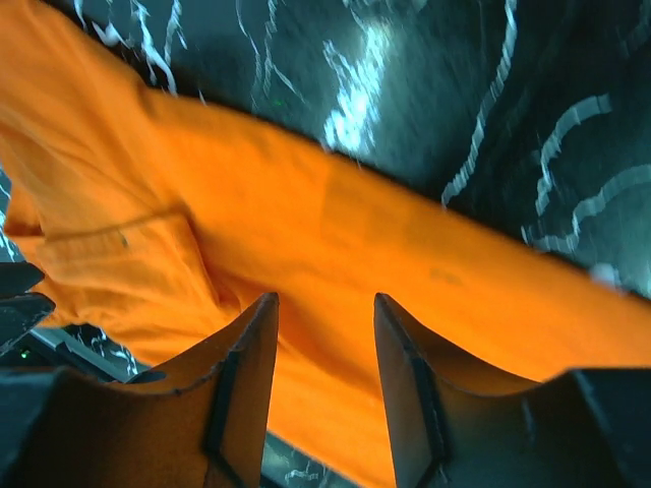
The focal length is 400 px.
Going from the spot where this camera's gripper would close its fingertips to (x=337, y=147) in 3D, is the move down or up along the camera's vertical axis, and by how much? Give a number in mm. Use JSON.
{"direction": "up", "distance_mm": 62}

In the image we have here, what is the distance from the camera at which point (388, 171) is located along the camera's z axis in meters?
0.163

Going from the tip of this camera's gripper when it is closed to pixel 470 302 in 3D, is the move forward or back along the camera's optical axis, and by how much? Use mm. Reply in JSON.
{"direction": "forward", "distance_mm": 19}

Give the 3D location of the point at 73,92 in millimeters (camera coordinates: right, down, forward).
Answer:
(-133, -82, 205)

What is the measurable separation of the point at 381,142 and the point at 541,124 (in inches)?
2.23

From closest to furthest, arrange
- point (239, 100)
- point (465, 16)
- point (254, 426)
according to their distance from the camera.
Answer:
point (254, 426) → point (465, 16) → point (239, 100)

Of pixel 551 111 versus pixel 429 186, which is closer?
pixel 551 111

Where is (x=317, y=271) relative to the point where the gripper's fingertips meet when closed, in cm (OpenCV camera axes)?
(-0.4, -0.8, 4.8)

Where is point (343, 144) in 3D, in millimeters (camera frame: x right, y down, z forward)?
(6, -43, 166)

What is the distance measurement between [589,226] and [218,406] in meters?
0.136

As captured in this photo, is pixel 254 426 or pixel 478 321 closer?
pixel 254 426

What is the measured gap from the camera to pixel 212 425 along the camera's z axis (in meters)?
0.067

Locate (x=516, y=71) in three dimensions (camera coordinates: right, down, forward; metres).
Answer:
(0.060, -0.057, 0.127)

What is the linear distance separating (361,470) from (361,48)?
0.830 ft

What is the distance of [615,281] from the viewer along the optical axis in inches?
5.65

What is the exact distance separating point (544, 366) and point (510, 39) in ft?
0.422

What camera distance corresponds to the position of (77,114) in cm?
21.0

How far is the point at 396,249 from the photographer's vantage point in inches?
6.79

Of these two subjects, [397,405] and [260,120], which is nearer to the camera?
[397,405]

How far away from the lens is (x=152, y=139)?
0.647 ft

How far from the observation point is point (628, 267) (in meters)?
0.140

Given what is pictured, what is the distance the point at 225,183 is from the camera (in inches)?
7.58

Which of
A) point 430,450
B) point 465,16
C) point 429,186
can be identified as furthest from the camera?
point 429,186

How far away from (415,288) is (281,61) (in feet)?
0.365

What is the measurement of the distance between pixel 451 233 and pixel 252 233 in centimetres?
9.8

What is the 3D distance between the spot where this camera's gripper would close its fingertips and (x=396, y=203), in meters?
0.049

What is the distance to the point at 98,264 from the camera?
0.256m
